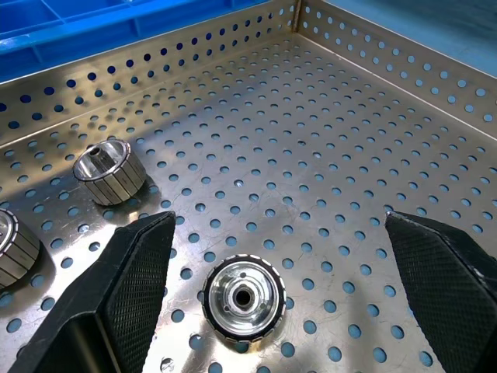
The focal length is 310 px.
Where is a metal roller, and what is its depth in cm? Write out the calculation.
Position in the image: (109, 169)
Opposite edges: (91, 147), (131, 196)
Apparent size = √((131 − 91)² + (196 − 147)²) = 63 px
Actual size ≈ 3.8 cm
Depth = focal length × actual size ÷ apparent size = 310 × 3.8 ÷ 63 = 18.7 cm
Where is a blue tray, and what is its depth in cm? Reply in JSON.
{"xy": [118, 23], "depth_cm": 21.8}
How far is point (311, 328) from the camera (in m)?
0.15
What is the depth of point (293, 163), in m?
0.22
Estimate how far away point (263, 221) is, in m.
0.19
